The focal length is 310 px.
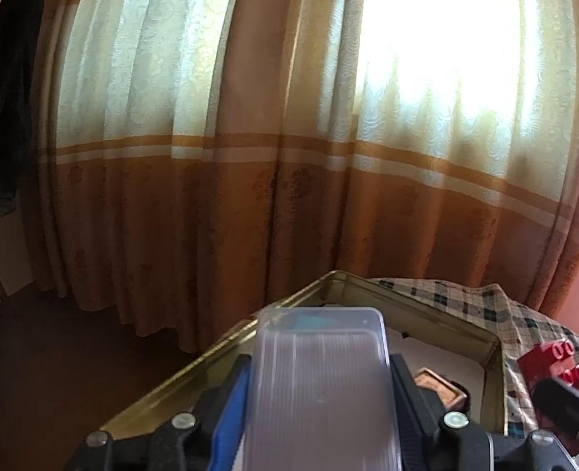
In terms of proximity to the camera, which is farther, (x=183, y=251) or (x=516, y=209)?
(x=183, y=251)

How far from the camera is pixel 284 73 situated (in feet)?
2.090

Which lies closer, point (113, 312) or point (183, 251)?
point (183, 251)

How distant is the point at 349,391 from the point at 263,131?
25.53 inches

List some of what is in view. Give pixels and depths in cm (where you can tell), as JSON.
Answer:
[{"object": "brown wooden box", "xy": [438, 387]}, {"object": "clear ribbed plastic box", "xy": [322, 407]}, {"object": "gold metal tray", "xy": [491, 342], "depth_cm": 24.0}]

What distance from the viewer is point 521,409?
0.649 ft

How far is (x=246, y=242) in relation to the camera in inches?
29.03

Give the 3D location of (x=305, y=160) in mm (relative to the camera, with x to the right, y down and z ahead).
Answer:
(35, -177, 709)

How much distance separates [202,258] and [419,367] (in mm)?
623

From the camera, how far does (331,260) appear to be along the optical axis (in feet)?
2.400

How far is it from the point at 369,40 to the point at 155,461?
2.479 ft

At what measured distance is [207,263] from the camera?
2.442ft

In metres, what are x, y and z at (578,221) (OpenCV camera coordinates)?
(0.645, -0.068, 0.468)

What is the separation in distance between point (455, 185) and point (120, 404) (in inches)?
44.75

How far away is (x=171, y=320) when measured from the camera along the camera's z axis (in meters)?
1.058

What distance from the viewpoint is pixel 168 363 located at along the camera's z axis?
0.970 m

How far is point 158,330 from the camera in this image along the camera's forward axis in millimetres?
1116

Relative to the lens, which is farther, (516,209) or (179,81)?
(179,81)
